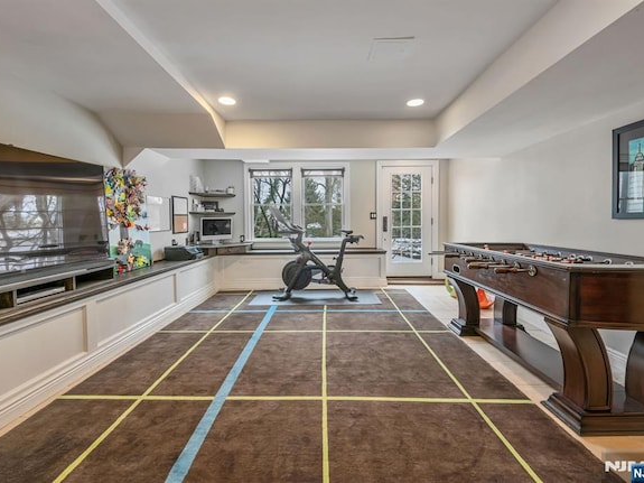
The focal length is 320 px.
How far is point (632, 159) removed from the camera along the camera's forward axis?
256 centimetres

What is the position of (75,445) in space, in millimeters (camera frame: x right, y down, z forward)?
(-1322, 1092, 1687)

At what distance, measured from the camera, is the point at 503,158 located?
452cm

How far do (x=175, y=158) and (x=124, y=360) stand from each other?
10.00 ft

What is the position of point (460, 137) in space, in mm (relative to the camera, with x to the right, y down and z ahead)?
(1570, -1181, 3673)

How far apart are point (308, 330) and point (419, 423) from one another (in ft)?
5.86

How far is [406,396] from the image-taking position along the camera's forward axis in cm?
218

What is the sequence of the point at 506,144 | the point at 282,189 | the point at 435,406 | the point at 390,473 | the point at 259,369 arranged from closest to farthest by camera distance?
1. the point at 390,473
2. the point at 435,406
3. the point at 259,369
4. the point at 506,144
5. the point at 282,189

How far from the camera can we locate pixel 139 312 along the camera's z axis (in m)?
3.24

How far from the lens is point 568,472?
154 centimetres

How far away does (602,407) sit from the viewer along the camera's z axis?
1.81 metres

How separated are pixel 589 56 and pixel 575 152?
1653 millimetres

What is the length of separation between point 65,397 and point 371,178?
5485 millimetres

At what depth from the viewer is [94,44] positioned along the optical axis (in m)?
2.04

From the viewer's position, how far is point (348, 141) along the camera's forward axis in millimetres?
4193

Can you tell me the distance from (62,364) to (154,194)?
251 centimetres

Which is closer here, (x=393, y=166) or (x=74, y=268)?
(x=74, y=268)

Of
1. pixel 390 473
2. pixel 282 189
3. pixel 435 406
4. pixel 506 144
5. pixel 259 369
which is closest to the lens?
pixel 390 473

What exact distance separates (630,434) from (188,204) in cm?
556

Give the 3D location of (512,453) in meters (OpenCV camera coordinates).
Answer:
(0.97, 1.08, 1.66)

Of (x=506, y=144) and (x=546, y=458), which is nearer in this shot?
(x=546, y=458)

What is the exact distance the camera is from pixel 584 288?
1671 millimetres

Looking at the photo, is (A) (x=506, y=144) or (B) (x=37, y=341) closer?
(B) (x=37, y=341)
